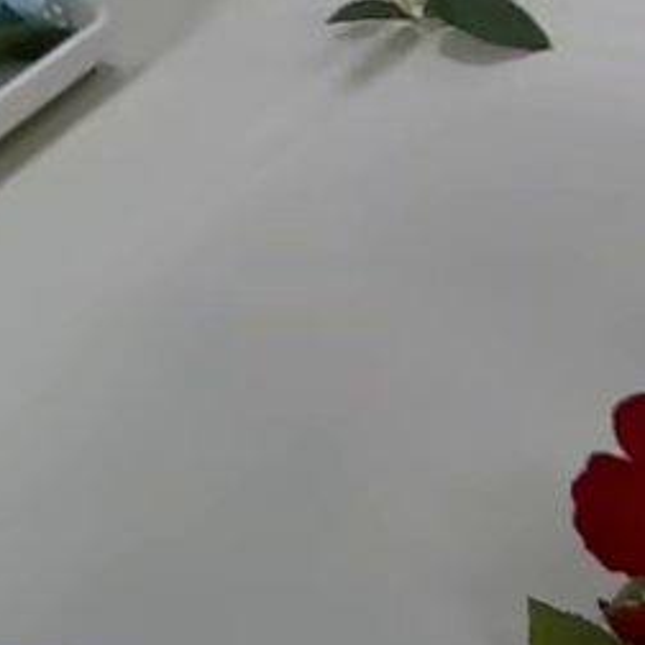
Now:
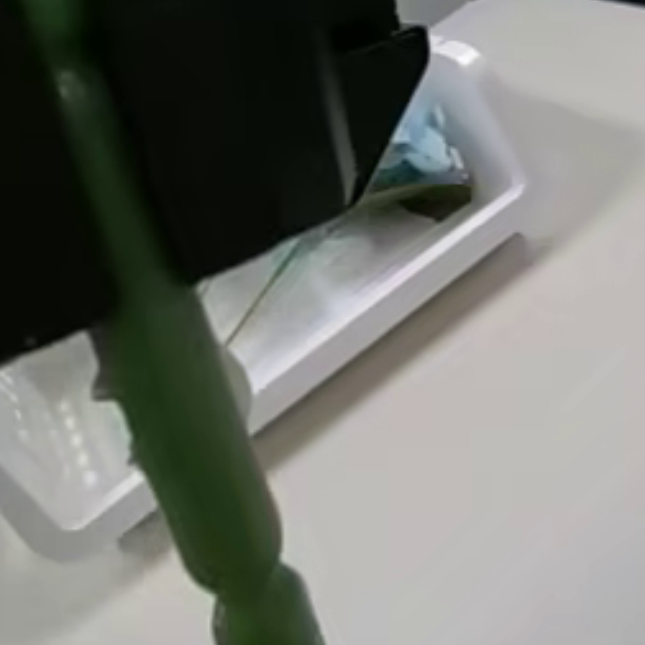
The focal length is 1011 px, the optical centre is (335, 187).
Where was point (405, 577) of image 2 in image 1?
out of view
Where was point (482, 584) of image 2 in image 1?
[55, 316]
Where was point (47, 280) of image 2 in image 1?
out of view
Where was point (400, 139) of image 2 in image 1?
out of view
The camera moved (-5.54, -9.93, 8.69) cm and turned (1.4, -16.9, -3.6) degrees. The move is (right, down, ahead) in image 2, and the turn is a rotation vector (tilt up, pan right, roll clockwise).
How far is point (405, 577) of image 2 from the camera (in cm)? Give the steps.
Same point in image 1: out of view, so can't triangulate
Depth ≈ 45.7 cm
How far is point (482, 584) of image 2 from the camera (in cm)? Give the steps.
Same point in image 1: (55, 316)
Lens distortion: small
With the camera's turn undone = (55, 316) rotated by (-1.4, 16.9, 3.6) degrees = (352, 328)
Disparity in y = 328 - 584 = -256 px
Pixels from centre = 328 - 187 = 141 px
Depth = (focal length · move down - pixels from centre · move ahead) / disparity = (1011 · (-9.93) - 141 · 8.69) / (-256) = (-10039.23 - 1225.29) / (-256) = -11264.52 / (-256) = 44.0 cm
